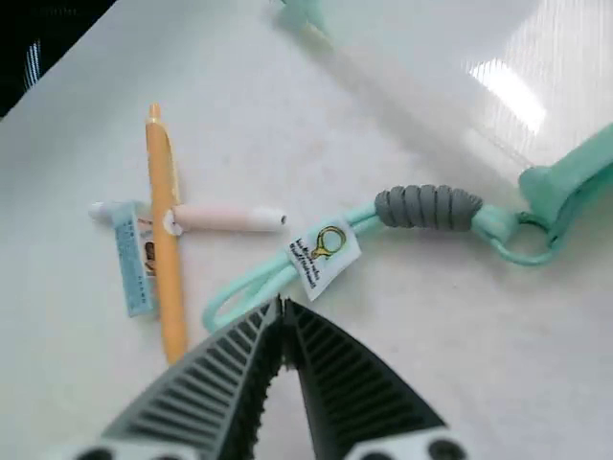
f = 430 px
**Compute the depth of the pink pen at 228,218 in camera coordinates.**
194 millimetres from the camera.

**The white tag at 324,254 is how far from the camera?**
About 151 millimetres.

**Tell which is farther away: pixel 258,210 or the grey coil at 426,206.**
Pixel 258,210 is further.

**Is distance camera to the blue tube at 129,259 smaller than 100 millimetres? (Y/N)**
N

